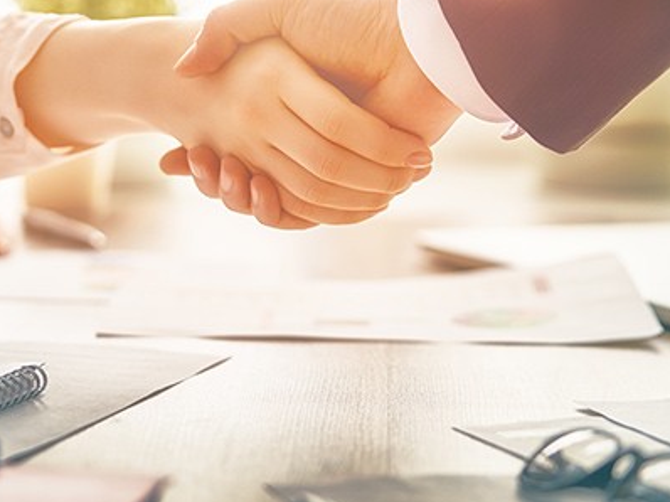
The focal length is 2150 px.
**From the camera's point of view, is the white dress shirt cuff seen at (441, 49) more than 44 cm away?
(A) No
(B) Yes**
B

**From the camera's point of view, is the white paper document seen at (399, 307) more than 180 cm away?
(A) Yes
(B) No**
B

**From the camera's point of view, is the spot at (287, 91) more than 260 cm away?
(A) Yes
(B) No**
B

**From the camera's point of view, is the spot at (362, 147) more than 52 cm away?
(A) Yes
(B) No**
A

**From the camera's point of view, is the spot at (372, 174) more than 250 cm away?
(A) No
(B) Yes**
A

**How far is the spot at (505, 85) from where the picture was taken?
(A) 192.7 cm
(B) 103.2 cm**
B

